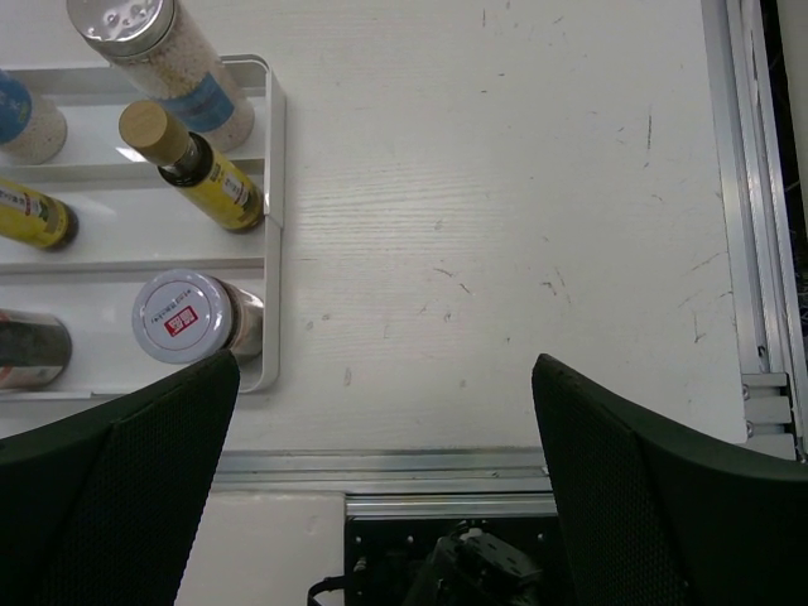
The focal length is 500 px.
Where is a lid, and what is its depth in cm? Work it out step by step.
Pixel: (181, 312)
Opposite edges: (133, 316), (231, 316)
Size in the image = 231 − 133 = 98 px
Physical size ≈ 6.3 cm
Depth = focal length × physical size ÷ size in the image = 500 × 6.3 ÷ 98 = 32.1 cm
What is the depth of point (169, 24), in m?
0.285
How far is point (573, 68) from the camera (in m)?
0.418
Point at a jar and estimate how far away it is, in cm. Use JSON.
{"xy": [149, 38], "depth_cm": 28.1}
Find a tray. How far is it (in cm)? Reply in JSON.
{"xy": [142, 230], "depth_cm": 41.5}
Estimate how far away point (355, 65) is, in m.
0.429
